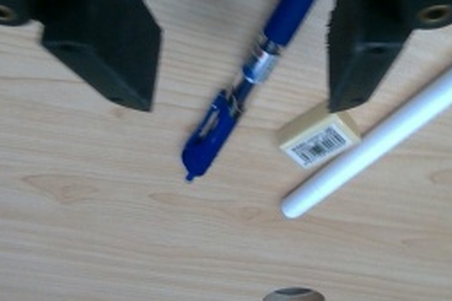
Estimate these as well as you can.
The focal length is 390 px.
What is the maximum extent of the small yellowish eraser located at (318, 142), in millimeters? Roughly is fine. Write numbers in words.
Thirty-four millimetres.
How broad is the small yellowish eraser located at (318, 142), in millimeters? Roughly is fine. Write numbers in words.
Twenty-four millimetres.
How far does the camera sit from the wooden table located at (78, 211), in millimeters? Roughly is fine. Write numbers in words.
Two hundred twenty-five millimetres.
